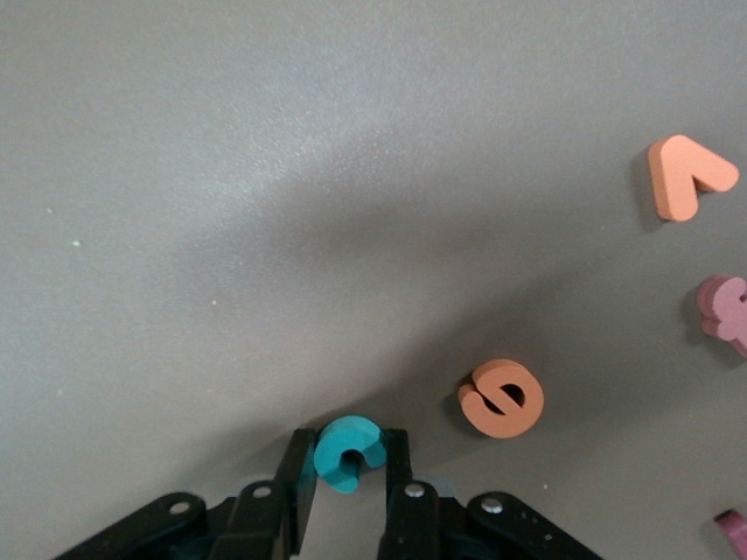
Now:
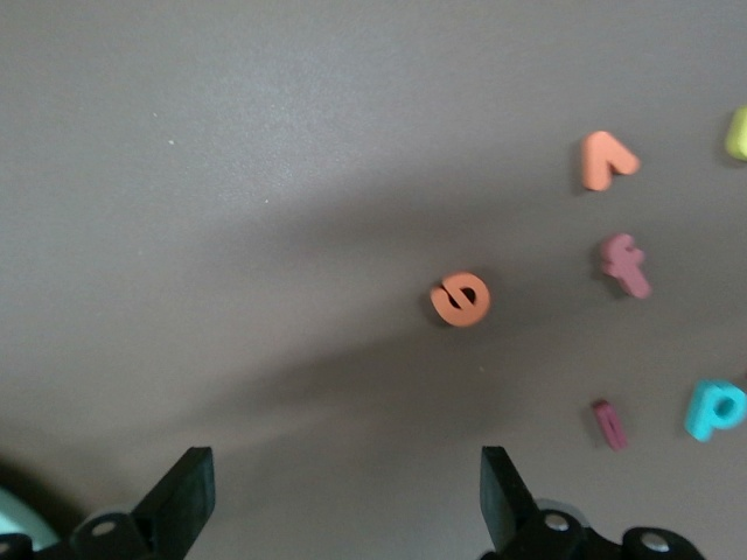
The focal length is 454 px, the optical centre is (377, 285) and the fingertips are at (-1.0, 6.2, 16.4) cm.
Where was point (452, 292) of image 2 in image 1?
[488, 393]
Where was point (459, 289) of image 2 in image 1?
[498, 388]
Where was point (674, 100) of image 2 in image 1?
out of view
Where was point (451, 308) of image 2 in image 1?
[490, 416]
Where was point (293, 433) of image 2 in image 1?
out of view
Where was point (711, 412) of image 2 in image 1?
out of view
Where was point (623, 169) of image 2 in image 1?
[716, 185]
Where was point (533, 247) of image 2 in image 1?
[596, 312]
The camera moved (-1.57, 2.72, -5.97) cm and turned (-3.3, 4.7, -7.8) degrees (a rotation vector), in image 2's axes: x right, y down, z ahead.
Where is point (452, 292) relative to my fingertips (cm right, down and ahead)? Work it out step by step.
In image 1: (488, 393)
Lens distortion: small
Corrected for the turn = (488, 393) rotated by (3.3, -4.7, 7.8) degrees = (435, 375)
Disparity in y = 375 - 292 = 83 px
Pixels from centre = 375 - 285 = 90 px
Depth = (focal length × move down - pixels from centre × move ahead) / disparity = (454 × 2.72 - 90 × (-5.97)) / 83 = (1234.88 - (-537.3)) / 83 = 1772.18 / 83 = 21.4 cm
Right of the camera = (x - centre x) × depth / focal length = (452 - 377) × 21.4 / 454 = 3.5 cm
Down from the camera = (y - centre y) × depth / focal length = (292 - 285) × 21.4 / 454 = 0.3 cm
Offset = (right, down, depth) - fingertips = (3.5, 0.3, 21.4) - (-1.0, 6.2, 16.4) = (4.5, -5.9, 5.0) cm
Between the fingers? no
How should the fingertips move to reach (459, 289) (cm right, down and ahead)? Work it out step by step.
In image 1: (498, 388)
Lens distortion: small
Corrected for the turn = (498, 388) rotated by (3.3, -4.7, 7.8) degrees = (445, 372)
Disparity in y = 372 - 289 = 83 px
Pixels from centre = 372 - 285 = 87 px
Depth = (focal length × move down - pixels from centre × move ahead) / disparity = (454 × 2.72 - 87 × (-5.97)) / 83 = (1234.88 - (-519.39)) / 83 = 1754.27 / 83 = 21.1 cm
Right of the camera = (x - centre x) × depth / focal length = (459 - 377) × 21.1 / 454 = 3.8 cm
Down from the camera = (y - centre y) × depth / focal length = (289 - 285) × 21.1 / 454 = 0.2 cm
Offset = (right, down, depth) - fingertips = (3.8, 0.2, 21.1) - (-1.0, 6.2, 16.4) = (4.8, -6.0, 4.7) cm
Between the fingers? no
